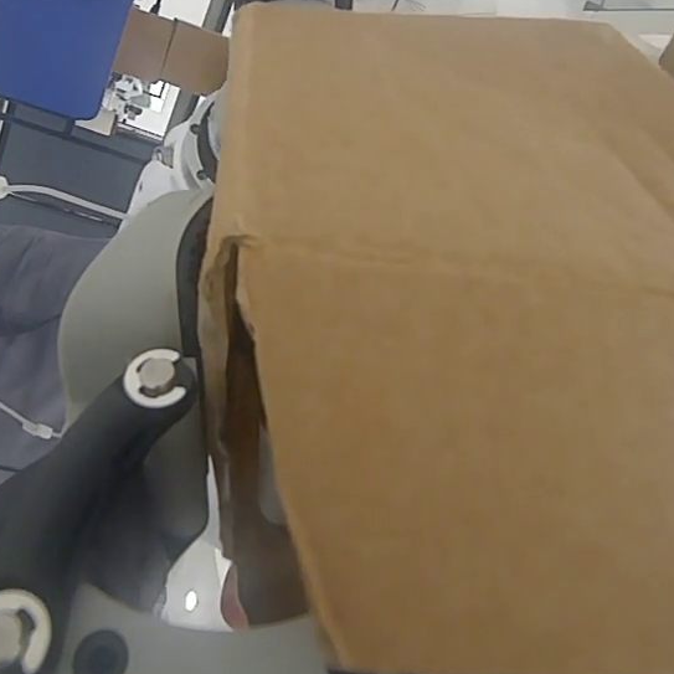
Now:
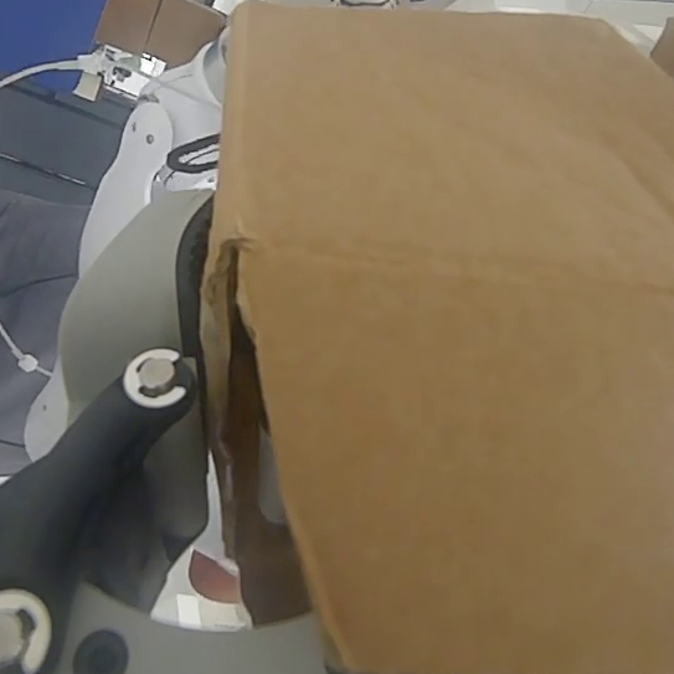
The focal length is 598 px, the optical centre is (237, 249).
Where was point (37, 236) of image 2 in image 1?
[62, 265]
